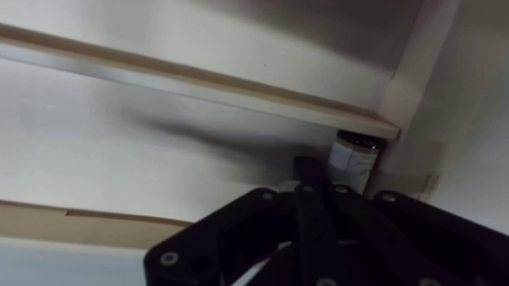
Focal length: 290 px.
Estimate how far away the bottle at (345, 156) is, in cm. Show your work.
True size ≈ 2.4 cm
Edge pixels: (331, 150), (372, 167)
Size in the image = √((372 − 331)² + (167 − 150)²) = 44 px
Depth = focal length × true size / size in the image = 290 × 2.4 / 44 = 15.8 cm
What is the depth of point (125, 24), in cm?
14.0
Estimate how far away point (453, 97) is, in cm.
14.9
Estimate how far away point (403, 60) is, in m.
0.163
